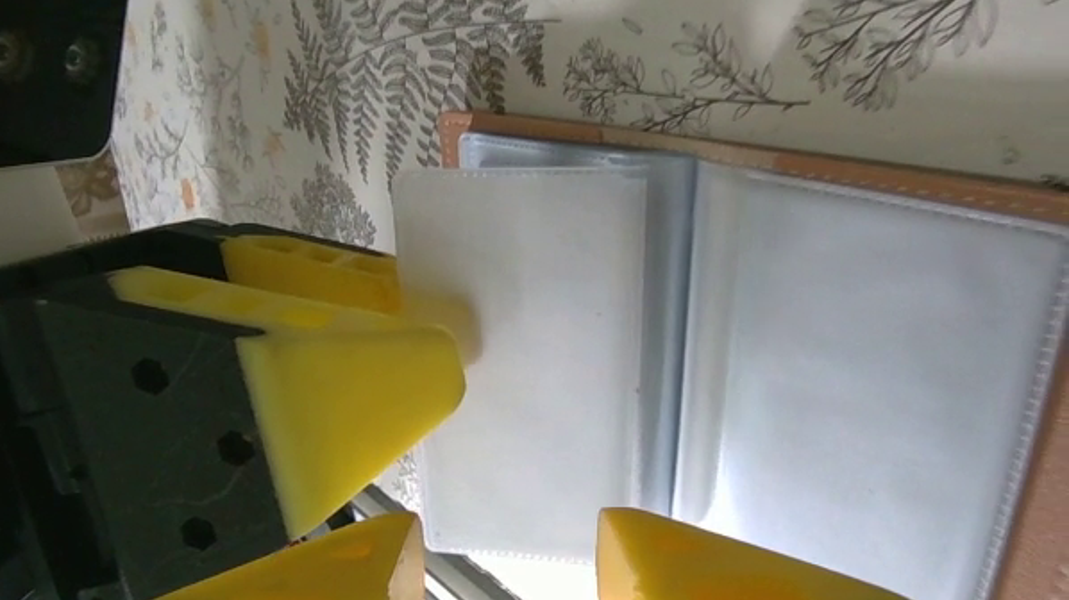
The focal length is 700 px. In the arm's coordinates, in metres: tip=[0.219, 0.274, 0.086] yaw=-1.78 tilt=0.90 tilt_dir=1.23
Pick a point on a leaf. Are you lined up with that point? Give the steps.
Leaf: at (524, 333)
Where the gripper would land, going straight down: (776, 389)
Offset right in the image ~ -0.049 m
Offset up in the image ~ 0.002 m
Image right, in the arm's axes = (cos(yaw), sin(yaw)) = (cos(-1.78), sin(-1.78)) = (-0.208, -0.978)
Image up, in the arm's axes = (-sin(yaw), cos(yaw)) = (0.978, -0.208)
Move = offset right * image right + offset up * image up = -0.049 * (-0.208, -0.978) + 0.002 * (0.978, -0.208) = (0.012, 0.048) m
New position = tip + move = (0.219, 0.274) + (0.012, 0.048) = (0.231, 0.322) m
Distance to move = sqrt(0.012**2 + 0.048**2) = 0.049 m
Lined up (within 0.02 m)? 0.049 >= 0.02, so no
